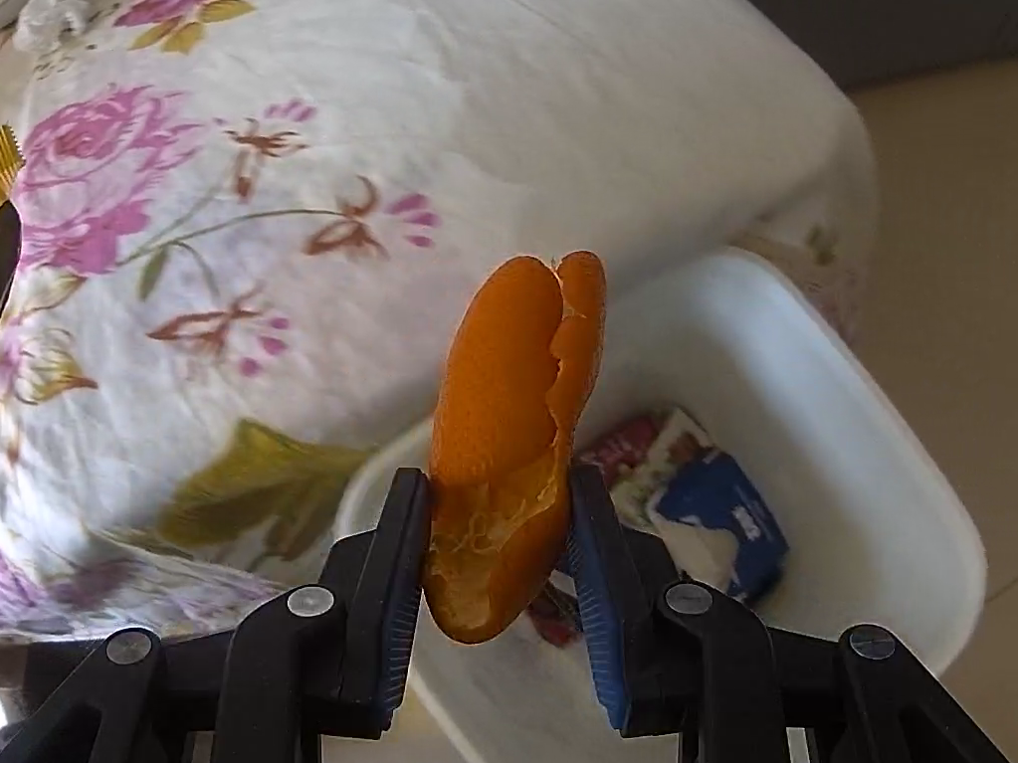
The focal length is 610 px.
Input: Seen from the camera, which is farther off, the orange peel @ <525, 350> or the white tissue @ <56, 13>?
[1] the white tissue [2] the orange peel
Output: [1] the white tissue
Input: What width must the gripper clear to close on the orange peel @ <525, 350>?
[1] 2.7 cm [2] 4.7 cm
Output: [1] 2.7 cm
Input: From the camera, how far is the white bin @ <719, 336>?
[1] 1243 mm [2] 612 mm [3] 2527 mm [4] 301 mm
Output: [4] 301 mm
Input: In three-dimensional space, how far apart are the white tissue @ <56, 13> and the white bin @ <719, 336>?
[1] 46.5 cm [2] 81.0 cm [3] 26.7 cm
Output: [1] 46.5 cm
